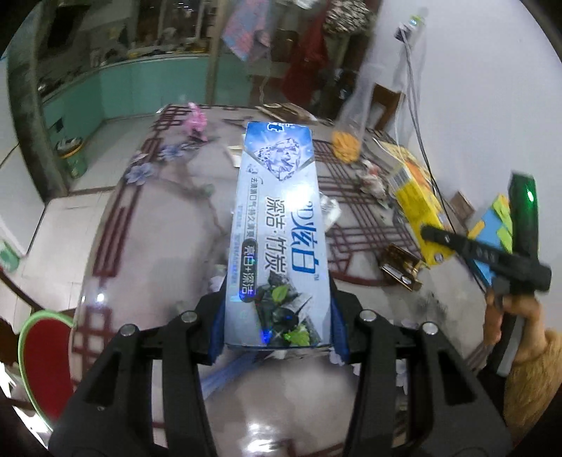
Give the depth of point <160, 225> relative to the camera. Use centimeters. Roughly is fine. around 28 cm
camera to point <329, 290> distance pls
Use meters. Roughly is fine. around 0.09 m
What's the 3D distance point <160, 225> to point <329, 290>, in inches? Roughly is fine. around 11 in
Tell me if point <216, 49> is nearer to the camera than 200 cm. yes
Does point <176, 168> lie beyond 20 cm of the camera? yes
